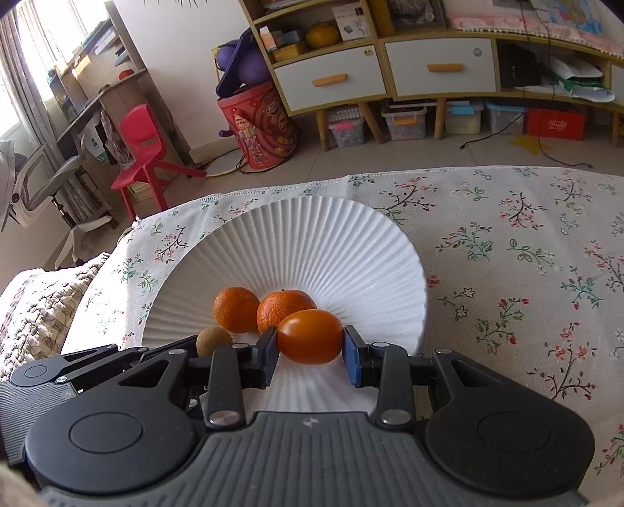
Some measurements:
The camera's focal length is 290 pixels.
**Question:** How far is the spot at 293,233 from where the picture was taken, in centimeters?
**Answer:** 24.8

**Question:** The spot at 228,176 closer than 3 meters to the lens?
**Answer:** yes

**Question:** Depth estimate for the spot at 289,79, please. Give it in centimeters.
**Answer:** 87.4

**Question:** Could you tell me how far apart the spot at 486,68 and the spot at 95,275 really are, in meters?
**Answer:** 1.165

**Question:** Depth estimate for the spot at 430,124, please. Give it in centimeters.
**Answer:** 94.2

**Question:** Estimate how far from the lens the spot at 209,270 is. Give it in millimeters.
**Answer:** 247

